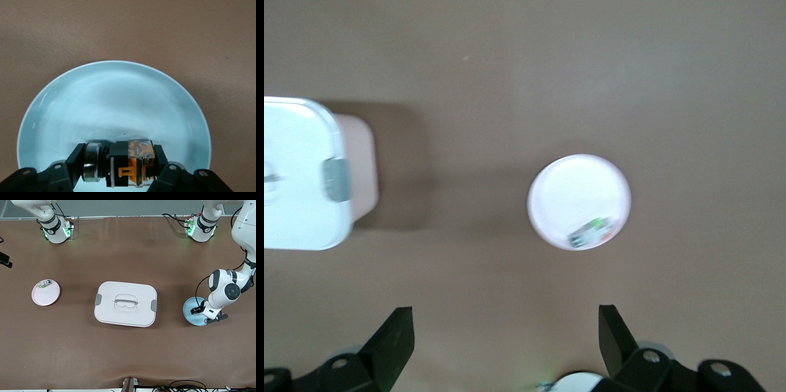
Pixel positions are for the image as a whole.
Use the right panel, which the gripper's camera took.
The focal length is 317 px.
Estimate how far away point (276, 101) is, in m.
0.454
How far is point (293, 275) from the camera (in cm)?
70.5
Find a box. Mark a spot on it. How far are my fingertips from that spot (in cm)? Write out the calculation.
Where the fingertips would meet: pixel (505, 312), depth ≈ 16.4 cm
Box: pixel (301, 171), depth ≈ 47.7 cm
Ahead = object depth - fingertip depth = 47.7 - 16.4 = 31.3 cm
Right of the fingertips ≈ -33.4 cm
Down from the fingertips ≈ -9.9 cm
Straight-line distance = sqrt(ahead^2 + right^2 + down^2) = sqrt(31.3^2 + (-33.4)^2 + (-9.9)^2) = 46.8 cm
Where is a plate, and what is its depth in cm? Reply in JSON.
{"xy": [578, 192], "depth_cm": 60.3}
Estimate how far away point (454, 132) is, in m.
0.597
